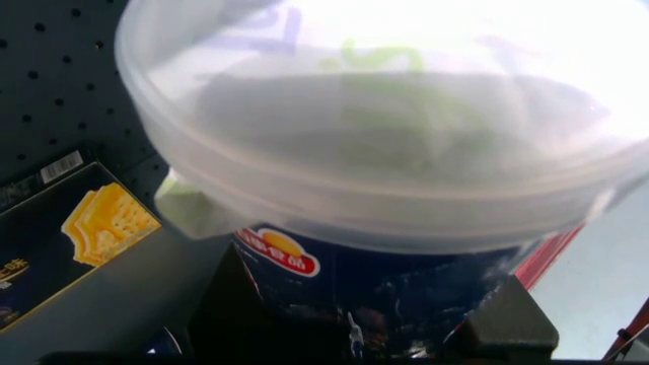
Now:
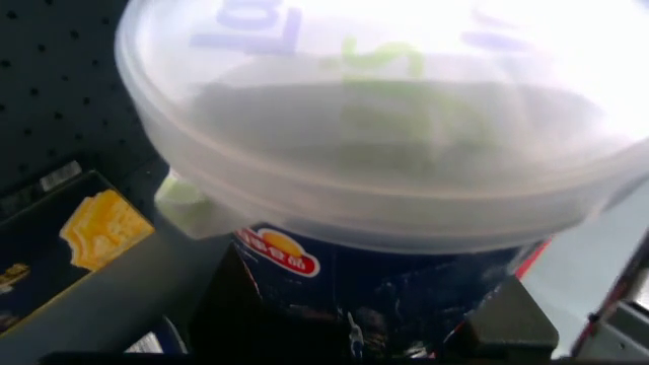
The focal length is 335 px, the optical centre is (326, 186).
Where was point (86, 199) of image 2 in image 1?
[89, 192]
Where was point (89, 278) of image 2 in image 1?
[92, 274]
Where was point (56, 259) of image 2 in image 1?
[57, 254]
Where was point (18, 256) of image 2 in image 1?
[17, 251]
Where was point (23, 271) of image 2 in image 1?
[22, 267]
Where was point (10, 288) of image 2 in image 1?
[8, 284]
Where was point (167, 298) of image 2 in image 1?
[173, 299]
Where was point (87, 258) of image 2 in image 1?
[90, 254]
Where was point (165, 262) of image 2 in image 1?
[171, 260]
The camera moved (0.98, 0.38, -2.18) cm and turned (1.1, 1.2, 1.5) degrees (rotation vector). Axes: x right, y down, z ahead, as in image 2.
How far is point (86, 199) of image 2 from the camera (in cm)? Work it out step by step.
Same point in image 1: (89, 192)
Lens distortion: small
Corrected for the turn = (89, 192) rotated by (-1.1, -1.2, -1.5) degrees = (78, 205)
Disparity in x = 78 - 86 = -8 px, too small to triangulate
Estimated depth ≈ 28.3 cm
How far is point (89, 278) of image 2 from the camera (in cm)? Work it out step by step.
Same point in image 1: (92, 274)
Lens distortion: small
Corrected for the turn = (92, 274) rotated by (-1.1, -1.2, -1.5) degrees = (83, 289)
Disparity in y = 289 - 278 = 11 px
Pixels from centre = 289 - 186 = 103 px
Depth = (focal length × move down - pixels from centre × move ahead) / disparity = (335 × 0.38 - 103 × (-2.18)) / 11 = (127.3 - (-224.54)) / 11 = 351.84 / 11 = 32.0 cm
